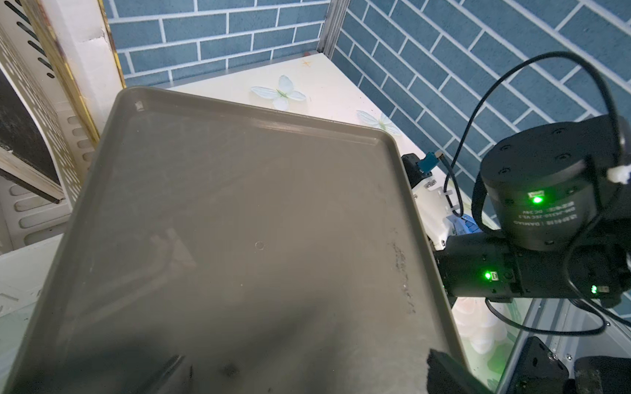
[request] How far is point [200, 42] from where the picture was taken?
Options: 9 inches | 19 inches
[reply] 19 inches
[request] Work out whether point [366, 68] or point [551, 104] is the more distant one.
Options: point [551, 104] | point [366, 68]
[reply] point [366, 68]
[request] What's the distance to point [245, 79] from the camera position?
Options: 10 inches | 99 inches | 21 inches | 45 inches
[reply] 21 inches
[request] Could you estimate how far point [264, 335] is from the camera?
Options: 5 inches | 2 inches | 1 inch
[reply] 5 inches
